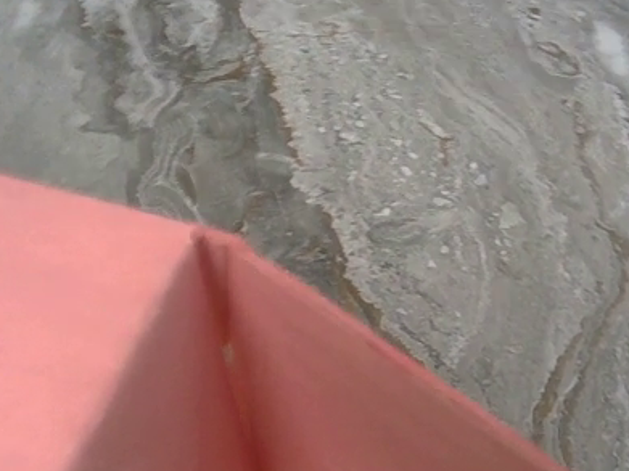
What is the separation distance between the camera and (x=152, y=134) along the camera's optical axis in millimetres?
205

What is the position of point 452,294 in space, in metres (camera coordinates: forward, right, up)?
(0.177, 0.039, -0.017)

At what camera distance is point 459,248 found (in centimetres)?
18.7

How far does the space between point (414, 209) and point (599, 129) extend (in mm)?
80

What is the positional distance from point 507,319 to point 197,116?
118 mm

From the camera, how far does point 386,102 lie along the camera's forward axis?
0.224 meters

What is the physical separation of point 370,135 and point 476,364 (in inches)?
3.39

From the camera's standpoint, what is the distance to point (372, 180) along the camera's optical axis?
0.201 meters

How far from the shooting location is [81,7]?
0.798ft

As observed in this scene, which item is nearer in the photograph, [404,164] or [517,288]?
[517,288]

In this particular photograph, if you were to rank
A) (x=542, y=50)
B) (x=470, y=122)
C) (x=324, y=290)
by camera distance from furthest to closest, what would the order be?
1. (x=542, y=50)
2. (x=470, y=122)
3. (x=324, y=290)

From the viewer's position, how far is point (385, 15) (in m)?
0.255

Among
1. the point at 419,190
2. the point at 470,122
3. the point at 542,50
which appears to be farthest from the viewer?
the point at 542,50

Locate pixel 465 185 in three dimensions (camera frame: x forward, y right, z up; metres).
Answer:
(0.203, 0.048, 0.015)

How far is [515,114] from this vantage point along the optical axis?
0.739 ft

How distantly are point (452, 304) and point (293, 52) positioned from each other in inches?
4.55

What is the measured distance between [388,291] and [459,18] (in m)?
0.135

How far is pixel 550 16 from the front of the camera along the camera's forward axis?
10.38 inches

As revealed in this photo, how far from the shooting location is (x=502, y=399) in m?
0.159

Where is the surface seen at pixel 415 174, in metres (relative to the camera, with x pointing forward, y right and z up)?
(0.204, 0.032, 0.019)

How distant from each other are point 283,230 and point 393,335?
1.77 inches

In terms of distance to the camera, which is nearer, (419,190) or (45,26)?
(419,190)

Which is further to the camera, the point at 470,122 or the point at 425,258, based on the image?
the point at 470,122
